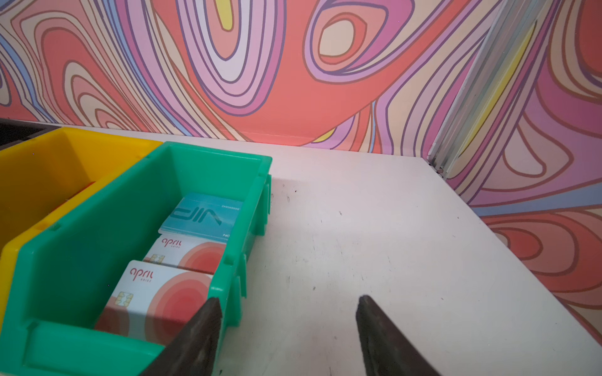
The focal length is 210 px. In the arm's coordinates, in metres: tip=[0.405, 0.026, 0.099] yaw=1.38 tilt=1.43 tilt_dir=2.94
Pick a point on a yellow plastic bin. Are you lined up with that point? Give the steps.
Yellow plastic bin: pixel (55, 169)
Going straight down, the gripper lands: below the image
Gap right in the image ≈ -0.246 m
Gap up in the image ≈ 0.150 m
Image right, in the arm's axes = (cos(yaw), sin(yaw)) = (cos(1.38), sin(1.38)) = (0.190, 0.982)
Image up, in the arm's axes = (-sin(yaw), cos(yaw)) = (-0.982, 0.190)
Move = gap right × image right + gap up × image up = -0.246 × (0.190, 0.982) + 0.150 × (-0.982, 0.190) = (-0.194, -0.213) m
Target = tip + move = (0.405, 0.026) + (-0.194, -0.213) = (0.211, -0.187) m
Length of the move = √((-0.194)² + (-0.213)²) = 0.288 m
Lined up (within 0.02 m)? 0.288 ≥ 0.02, so no
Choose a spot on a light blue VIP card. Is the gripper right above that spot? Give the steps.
Light blue VIP card: pixel (203, 216)
Going straight down, the gripper lands: below the image
Gap right in the image ≈ -0.084 m
Gap up in the image ≈ 0.121 m
Image right, in the arm's axes = (cos(yaw), sin(yaw)) = (cos(1.38), sin(1.38)) = (0.190, 0.982)
Image up, in the arm's axes = (-sin(yaw), cos(yaw)) = (-0.982, 0.190)
Move = gap right × image right + gap up × image up = -0.084 × (0.190, 0.982) + 0.121 × (-0.982, 0.190) = (-0.135, -0.059) m
Target = tip + move = (0.405, 0.026) + (-0.135, -0.059) = (0.270, -0.033) m
Length of the move = √((-0.135)² + (-0.059)²) = 0.147 m
Lined up (within 0.02 m)? 0.147 ≥ 0.02, so no
